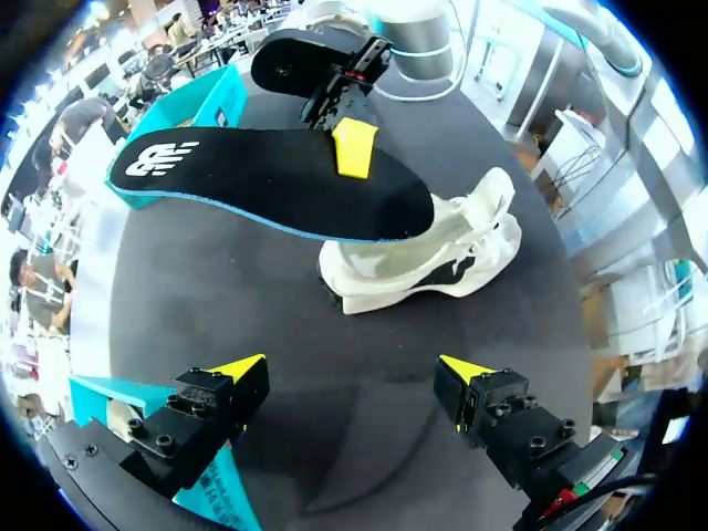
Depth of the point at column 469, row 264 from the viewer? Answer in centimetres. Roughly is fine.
26 centimetres
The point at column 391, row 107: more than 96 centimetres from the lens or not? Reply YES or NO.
NO
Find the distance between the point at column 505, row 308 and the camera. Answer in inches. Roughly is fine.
11 inches
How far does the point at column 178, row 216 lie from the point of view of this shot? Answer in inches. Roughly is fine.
15 inches
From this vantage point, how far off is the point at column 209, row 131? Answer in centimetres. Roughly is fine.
11 centimetres
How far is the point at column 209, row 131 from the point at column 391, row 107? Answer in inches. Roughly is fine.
19 inches
